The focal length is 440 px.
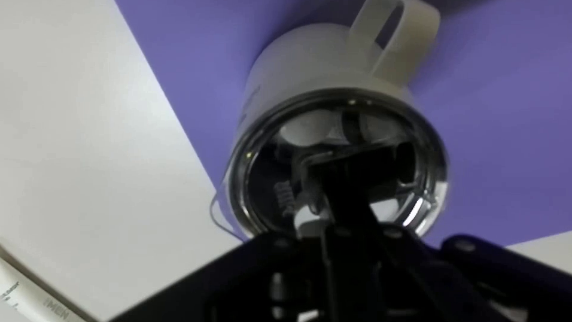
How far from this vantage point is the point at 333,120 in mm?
165

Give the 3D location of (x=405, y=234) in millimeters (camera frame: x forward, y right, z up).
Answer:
(130, 35, -21)

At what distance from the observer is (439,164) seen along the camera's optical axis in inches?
6.54

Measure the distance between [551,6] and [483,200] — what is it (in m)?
0.12

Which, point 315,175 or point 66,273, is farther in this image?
point 66,273

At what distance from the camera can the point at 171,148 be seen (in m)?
0.28

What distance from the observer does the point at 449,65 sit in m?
0.25

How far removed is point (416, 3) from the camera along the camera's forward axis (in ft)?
0.52

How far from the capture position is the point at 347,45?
19.6cm

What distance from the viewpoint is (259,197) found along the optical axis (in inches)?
6.96

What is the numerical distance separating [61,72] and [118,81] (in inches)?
1.29

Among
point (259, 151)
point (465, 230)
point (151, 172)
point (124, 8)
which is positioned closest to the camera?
point (259, 151)

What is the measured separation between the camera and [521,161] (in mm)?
278

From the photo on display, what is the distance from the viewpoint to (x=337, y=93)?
0.502ft

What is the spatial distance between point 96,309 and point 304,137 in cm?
27.8

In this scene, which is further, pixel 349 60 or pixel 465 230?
pixel 465 230

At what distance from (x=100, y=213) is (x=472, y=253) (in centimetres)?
25.6

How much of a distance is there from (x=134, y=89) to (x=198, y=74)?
0.04m

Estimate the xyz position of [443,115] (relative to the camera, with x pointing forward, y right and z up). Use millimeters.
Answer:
(262, 92, 26)

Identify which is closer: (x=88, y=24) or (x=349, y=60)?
(x=349, y=60)

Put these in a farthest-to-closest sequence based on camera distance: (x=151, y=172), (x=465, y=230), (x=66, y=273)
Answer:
(x=66, y=273) > (x=465, y=230) > (x=151, y=172)

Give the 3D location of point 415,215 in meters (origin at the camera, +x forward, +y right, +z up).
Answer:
(0.180, 0.052, -0.022)

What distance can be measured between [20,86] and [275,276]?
22.1 cm
